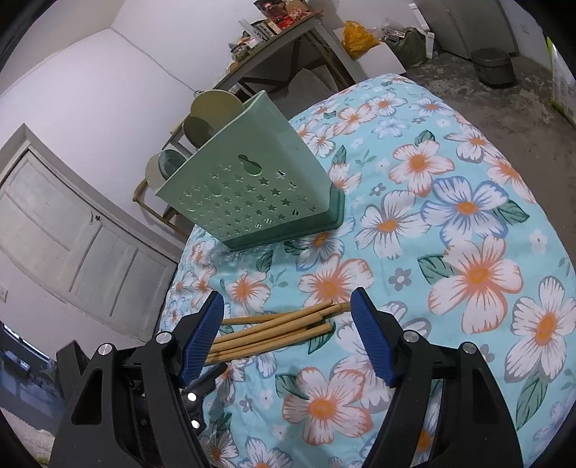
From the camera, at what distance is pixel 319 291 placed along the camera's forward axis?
0.19 m

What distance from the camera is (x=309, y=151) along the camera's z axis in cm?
20.4

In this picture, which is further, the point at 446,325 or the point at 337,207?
the point at 337,207

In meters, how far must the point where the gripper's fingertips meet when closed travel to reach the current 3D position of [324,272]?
0.07

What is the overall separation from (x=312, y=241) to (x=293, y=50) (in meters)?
1.82

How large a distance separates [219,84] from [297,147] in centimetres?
97.5

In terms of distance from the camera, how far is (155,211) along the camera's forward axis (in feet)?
4.91

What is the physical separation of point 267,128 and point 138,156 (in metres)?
1.87

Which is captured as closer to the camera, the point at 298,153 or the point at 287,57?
the point at 298,153

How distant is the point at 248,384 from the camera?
0.558ft

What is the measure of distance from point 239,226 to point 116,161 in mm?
1736

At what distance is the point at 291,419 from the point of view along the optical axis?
128 mm

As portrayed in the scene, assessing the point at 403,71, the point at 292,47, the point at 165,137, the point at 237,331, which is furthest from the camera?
the point at 165,137

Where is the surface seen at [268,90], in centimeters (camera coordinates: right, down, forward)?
(-15.2, -134.7, 169.1)

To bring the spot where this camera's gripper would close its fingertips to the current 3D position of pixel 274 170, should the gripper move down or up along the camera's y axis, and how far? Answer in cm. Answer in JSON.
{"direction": "up", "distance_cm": 9.3}

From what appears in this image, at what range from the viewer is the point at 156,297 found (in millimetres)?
1600

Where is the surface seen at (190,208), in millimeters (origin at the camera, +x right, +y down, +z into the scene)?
(-116, -37, 255)

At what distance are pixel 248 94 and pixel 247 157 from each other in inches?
84.94

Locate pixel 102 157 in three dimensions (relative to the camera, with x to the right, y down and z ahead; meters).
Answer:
(-1.414, -0.624, 1.189)

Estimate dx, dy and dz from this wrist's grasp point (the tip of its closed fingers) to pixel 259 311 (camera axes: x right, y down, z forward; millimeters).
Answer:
(-27, 37, 84)

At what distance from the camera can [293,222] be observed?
0.768ft

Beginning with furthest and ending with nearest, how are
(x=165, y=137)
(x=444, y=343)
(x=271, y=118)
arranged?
(x=165, y=137)
(x=271, y=118)
(x=444, y=343)

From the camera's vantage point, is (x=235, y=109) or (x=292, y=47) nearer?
(x=235, y=109)

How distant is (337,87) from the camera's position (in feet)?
3.97

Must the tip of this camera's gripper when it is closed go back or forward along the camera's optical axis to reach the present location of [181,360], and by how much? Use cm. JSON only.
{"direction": "back", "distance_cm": 6.4}

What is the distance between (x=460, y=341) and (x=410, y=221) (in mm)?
101

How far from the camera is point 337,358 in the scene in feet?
0.46
